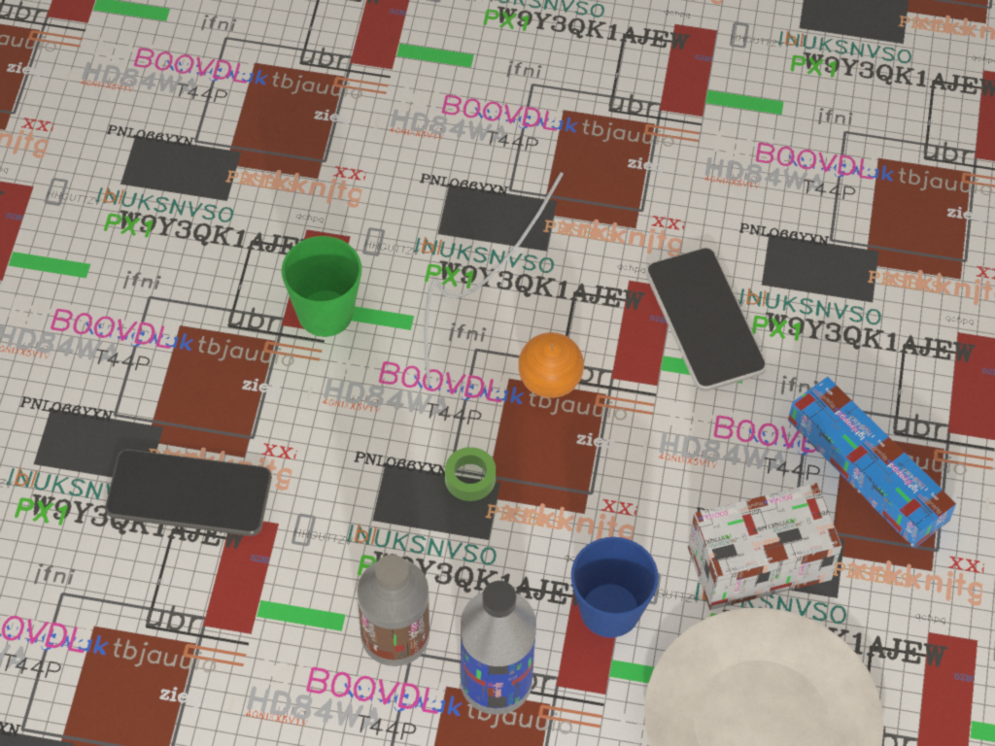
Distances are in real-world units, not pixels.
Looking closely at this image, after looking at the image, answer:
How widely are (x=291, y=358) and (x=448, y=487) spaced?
0.218 metres

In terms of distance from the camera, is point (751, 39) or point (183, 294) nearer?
point (183, 294)

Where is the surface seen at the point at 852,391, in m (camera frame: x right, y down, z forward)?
(0.358, 0.019, 2.482)

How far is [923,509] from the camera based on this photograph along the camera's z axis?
237.3cm

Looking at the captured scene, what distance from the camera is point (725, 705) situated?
2304 millimetres

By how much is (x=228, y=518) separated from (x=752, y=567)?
509 millimetres

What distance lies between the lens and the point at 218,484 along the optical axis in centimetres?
240.9

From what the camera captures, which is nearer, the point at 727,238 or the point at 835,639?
the point at 835,639

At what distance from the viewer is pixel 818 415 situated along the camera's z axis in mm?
2424

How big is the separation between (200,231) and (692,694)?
2.343 feet

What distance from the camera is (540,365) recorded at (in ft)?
7.962

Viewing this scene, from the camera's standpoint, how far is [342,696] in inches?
90.83

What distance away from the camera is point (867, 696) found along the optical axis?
229.7 cm

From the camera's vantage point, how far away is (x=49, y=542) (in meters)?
2.383

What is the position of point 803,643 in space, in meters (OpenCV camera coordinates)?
(0.289, 0.256, 2.328)

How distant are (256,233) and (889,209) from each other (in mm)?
665

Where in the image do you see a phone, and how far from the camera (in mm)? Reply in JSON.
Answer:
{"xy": [705, 319], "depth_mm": 2513}
